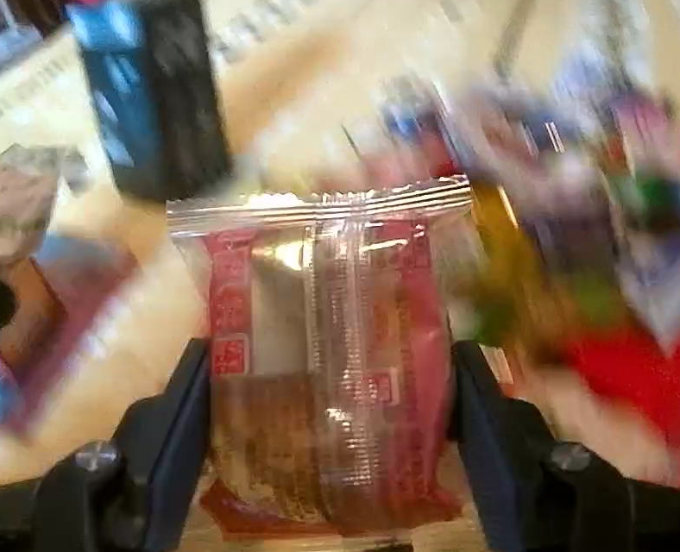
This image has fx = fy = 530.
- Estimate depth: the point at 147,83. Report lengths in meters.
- About 0.39 meters.
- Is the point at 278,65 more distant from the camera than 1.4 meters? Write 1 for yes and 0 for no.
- 0
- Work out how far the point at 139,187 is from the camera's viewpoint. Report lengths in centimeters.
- 48 centimeters or so.
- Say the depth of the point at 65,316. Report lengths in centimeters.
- Estimated at 37 centimeters.
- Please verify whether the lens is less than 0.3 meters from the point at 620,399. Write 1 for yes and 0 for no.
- 1
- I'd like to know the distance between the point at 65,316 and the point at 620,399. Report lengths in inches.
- Around 15 inches, point to point.
